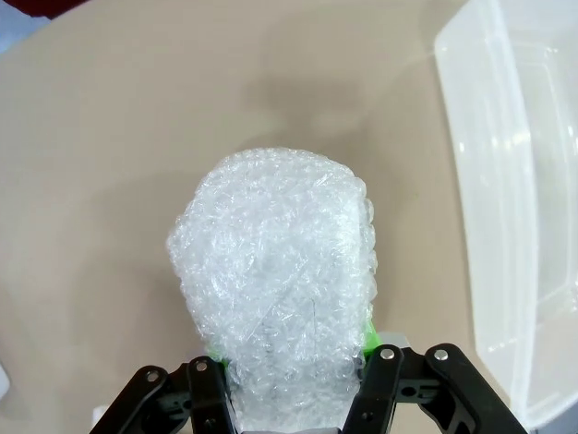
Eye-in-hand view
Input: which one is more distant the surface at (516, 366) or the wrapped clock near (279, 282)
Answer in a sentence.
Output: The surface at (516, 366) is the farther one.
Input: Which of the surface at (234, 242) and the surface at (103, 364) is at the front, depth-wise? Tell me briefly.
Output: The surface at (234, 242).
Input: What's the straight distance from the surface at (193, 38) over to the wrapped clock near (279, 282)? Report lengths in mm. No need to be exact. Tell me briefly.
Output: Approximately 189 mm.
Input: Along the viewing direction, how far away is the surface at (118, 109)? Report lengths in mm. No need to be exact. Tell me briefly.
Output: About 206 mm.
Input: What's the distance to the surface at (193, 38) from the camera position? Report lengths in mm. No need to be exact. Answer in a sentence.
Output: I'd say 204 mm.
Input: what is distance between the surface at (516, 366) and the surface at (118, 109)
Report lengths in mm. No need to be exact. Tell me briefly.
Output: 325 mm
